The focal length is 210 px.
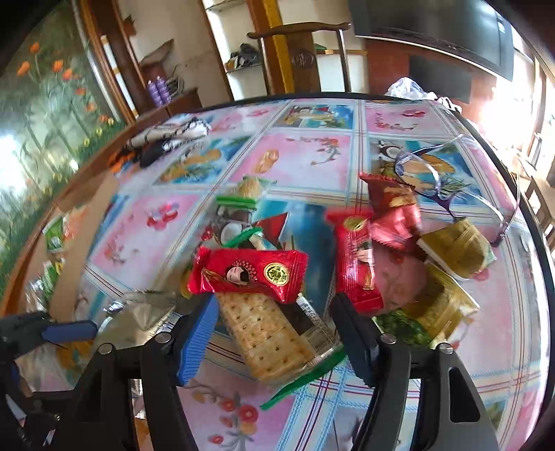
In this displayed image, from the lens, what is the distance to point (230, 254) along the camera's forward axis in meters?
0.114

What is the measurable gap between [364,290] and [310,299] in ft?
0.115

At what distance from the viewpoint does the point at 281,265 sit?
0.355 feet

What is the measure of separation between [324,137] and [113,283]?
0.311 m

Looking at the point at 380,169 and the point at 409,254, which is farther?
the point at 380,169

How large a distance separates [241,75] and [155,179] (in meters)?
1.280

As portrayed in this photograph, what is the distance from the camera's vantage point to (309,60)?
0.676 m

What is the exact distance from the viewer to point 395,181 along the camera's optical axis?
5.88 inches

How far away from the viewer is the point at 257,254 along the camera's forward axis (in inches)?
4.40

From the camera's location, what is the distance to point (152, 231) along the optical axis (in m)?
0.207

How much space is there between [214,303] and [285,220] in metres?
0.097

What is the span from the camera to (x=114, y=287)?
0.171 m

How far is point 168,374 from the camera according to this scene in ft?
0.177

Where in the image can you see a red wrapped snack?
(248, 273)

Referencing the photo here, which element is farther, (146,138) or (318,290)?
(146,138)

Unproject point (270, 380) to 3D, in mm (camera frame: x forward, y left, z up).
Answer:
(89, 2, -70)

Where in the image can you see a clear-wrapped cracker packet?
(267,333)

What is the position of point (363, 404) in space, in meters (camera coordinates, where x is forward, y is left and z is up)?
(0.083, -0.049, -0.091)

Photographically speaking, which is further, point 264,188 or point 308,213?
point 264,188
